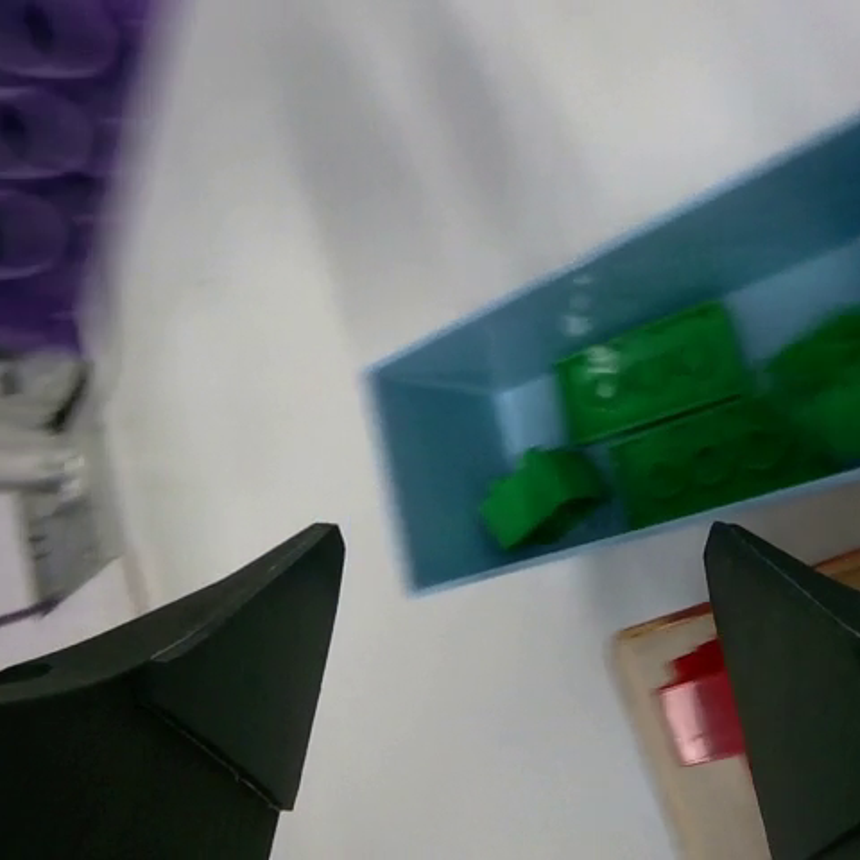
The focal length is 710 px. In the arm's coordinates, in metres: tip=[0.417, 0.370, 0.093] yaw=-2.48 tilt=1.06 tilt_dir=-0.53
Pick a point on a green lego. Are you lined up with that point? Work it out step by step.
Green lego: at (676, 366)
Going straight down, the gripper lands at: (598, 533)
Gap right in the picture ~ 0.000 m
Gap up in the picture ~ 0.052 m
Picture right, in the arm's axes = (cos(yaw), sin(yaw)) = (cos(-2.48), sin(-2.48)) = (-0.789, -0.614)
Picture up, in the arm's axes = (-sin(yaw), cos(yaw)) = (0.614, -0.789)
Move = gap right * picture right + gap up * picture up = 0.000 * (-0.789, -0.614) + 0.052 * (0.614, -0.789) = (0.032, -0.041) m
Goal = tip + move = (0.417, 0.370) + (0.032, -0.041) = (0.449, 0.329) m
Length of the move = sqrt(0.032**2 + (-0.041)**2) = 0.052 m
Lined up (within 0.02 m)? 0.052 >= 0.02, so no
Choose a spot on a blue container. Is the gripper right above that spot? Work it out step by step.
Blue container: at (792, 242)
Going straight down, the gripper lands at: (598, 533)
Gap right in the picture ~ 0.041 m
Gap up in the picture ~ 0.079 m
Picture right, in the arm's axes = (cos(yaw), sin(yaw)) = (cos(-2.48), sin(-2.48)) = (-0.789, -0.614)
Picture up, in the arm's axes = (-sin(yaw), cos(yaw)) = (0.614, -0.789)
Move = gap right * picture right + gap up * picture up = 0.041 * (-0.789, -0.614) + 0.079 * (0.614, -0.789) = (0.016, -0.088) m
Goal = tip + move = (0.417, 0.370) + (0.016, -0.088) = (0.433, 0.282) m
Length of the move = sqrt(0.016**2 + (-0.088)**2) = 0.089 m
Lined up (within 0.02 m)? 0.089 >= 0.02, so no
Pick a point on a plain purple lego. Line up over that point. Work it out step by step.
Plain purple lego: at (43, 70)
Going straight down, the gripper lands at: (598, 533)
Gap right in the picture ~ -0.033 m
Gap up in the picture ~ 0.074 m
Picture right, in the arm's axes = (cos(yaw), sin(yaw)) = (cos(-2.48), sin(-2.48)) = (-0.789, -0.614)
Picture up, in the arm's axes = (-sin(yaw), cos(yaw)) = (0.614, -0.789)
Move = gap right * picture right + gap up * picture up = -0.033 * (-0.789, -0.614) + 0.074 * (0.614, -0.789) = (0.071, -0.038) m
Goal = tip + move = (0.417, 0.370) + (0.071, -0.038) = (0.488, 0.332) m
Length of the move = sqrt(0.071**2 + (-0.038)**2) = 0.081 m
Lined up to begin with (within 0.02 m)? 0.081 >= 0.02, so no
